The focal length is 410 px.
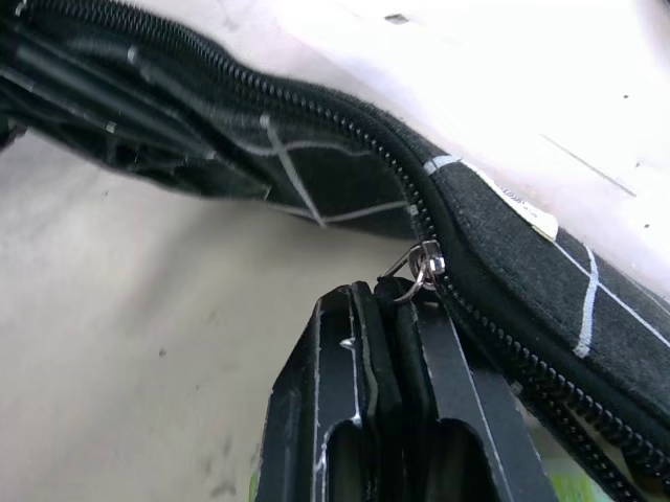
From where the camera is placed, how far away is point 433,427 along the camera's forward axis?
0.184 ft

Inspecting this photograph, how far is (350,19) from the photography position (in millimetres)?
207

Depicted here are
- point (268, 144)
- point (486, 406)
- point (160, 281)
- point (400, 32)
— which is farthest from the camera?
point (400, 32)

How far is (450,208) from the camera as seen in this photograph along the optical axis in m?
0.071

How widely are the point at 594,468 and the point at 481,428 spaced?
0.096 ft

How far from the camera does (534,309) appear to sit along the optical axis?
0.217 feet

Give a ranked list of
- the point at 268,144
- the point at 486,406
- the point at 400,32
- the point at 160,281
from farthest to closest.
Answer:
the point at 400,32, the point at 160,281, the point at 268,144, the point at 486,406

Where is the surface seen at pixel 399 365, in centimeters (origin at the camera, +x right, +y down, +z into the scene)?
(1.1, 1.9, 6.7)

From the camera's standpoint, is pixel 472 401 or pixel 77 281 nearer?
pixel 472 401

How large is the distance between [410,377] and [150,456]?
0.100 meters

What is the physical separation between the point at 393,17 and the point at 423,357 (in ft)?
0.643

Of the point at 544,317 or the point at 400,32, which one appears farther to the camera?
the point at 400,32

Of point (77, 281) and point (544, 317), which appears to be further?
point (77, 281)

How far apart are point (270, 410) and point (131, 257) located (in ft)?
0.388

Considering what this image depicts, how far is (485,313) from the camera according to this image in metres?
0.069

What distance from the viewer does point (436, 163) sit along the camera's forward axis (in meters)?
0.074

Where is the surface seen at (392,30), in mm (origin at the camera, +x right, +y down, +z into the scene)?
(31, -109, 203)

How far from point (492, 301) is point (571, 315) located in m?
0.013

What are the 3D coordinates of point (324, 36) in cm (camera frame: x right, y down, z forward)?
(-0.3, -10.6, 20.3)

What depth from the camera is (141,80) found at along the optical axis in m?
0.095

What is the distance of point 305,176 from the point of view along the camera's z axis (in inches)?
3.86

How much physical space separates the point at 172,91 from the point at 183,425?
97mm

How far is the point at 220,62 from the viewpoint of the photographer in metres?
0.081
